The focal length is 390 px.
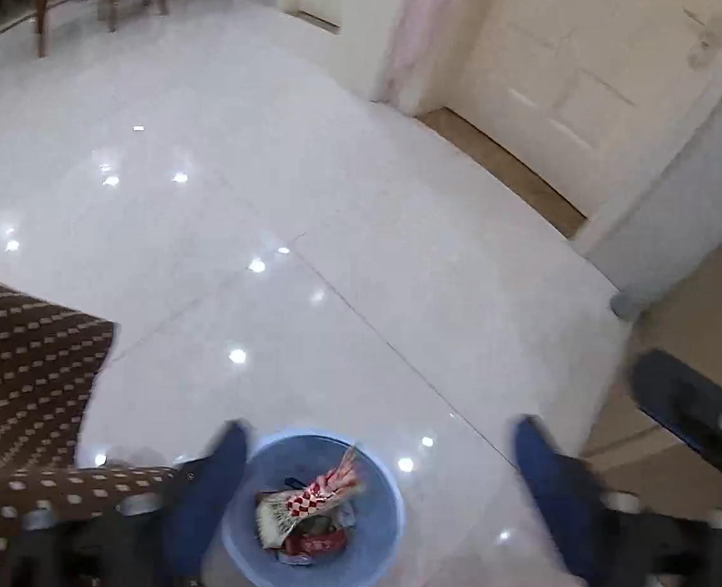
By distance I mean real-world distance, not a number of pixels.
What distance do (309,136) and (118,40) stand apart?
62.33 inches

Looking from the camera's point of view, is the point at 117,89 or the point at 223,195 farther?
the point at 117,89

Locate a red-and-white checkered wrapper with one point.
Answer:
(327, 490)

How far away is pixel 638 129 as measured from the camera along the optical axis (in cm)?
104.6

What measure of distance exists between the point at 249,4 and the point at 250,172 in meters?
1.966

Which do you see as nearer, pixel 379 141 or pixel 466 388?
pixel 466 388

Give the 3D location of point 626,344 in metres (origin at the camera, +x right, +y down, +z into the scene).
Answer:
(0.880, 0.156, 1.076)

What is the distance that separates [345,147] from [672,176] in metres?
1.090

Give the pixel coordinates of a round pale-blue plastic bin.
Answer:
(313, 521)

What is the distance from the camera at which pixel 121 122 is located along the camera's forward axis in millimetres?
1169

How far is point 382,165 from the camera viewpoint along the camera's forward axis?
1.263 meters

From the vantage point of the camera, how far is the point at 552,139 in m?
1.340

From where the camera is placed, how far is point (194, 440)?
2.259 ft

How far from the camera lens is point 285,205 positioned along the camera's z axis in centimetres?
107.1

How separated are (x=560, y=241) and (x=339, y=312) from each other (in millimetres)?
874

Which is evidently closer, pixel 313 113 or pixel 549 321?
pixel 549 321

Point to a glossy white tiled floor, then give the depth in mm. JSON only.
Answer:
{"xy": [262, 162], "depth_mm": 1155}

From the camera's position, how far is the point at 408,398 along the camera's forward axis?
0.833 meters

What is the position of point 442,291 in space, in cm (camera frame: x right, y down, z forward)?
(21.4, -0.5, 101.6)

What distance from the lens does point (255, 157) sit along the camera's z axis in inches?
45.91
